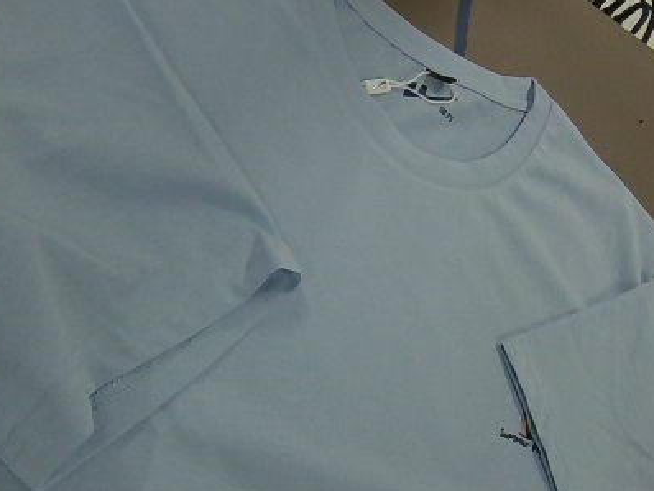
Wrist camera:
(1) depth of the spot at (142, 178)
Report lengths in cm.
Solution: Around 34.2 cm
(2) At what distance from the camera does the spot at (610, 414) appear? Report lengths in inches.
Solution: Around 18.9 in
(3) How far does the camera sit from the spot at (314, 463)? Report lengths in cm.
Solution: Around 35.2 cm
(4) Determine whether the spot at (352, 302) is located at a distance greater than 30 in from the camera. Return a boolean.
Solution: False
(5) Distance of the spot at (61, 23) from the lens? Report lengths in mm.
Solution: Around 341 mm
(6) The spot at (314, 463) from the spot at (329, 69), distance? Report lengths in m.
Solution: Around 0.212 m
